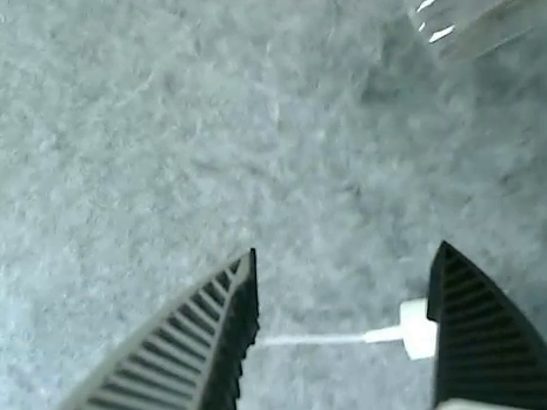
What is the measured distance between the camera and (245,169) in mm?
255

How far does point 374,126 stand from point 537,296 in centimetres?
9.4

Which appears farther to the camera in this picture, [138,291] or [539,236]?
[138,291]

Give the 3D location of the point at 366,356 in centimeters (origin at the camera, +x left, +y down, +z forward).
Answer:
(-4.1, 6.6, 23.1)

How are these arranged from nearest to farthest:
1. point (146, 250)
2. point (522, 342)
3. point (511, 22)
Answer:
1. point (522, 342)
2. point (511, 22)
3. point (146, 250)

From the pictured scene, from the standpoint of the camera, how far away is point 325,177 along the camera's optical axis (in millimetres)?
237

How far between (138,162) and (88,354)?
0.374ft

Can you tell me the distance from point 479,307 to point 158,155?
8.23 inches

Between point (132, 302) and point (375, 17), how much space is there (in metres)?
0.19

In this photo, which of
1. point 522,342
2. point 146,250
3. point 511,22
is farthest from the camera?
point 146,250

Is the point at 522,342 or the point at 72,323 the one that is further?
the point at 72,323

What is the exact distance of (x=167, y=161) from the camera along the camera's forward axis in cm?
27.7

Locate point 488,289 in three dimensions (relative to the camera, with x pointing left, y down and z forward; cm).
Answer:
(-4.4, 1.7, 10.6)

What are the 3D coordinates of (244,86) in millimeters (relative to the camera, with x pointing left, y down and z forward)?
(14, -57, 253)

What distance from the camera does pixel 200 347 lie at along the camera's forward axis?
0.10 metres

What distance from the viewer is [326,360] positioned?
23.9 centimetres

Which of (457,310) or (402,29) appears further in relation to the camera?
(402,29)

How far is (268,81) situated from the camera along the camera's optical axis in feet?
0.81

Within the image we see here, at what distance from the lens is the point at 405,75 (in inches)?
8.57

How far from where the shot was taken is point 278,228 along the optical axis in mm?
248

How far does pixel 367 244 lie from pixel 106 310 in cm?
15.7

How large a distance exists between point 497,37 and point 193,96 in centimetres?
14.4

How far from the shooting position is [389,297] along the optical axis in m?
0.23
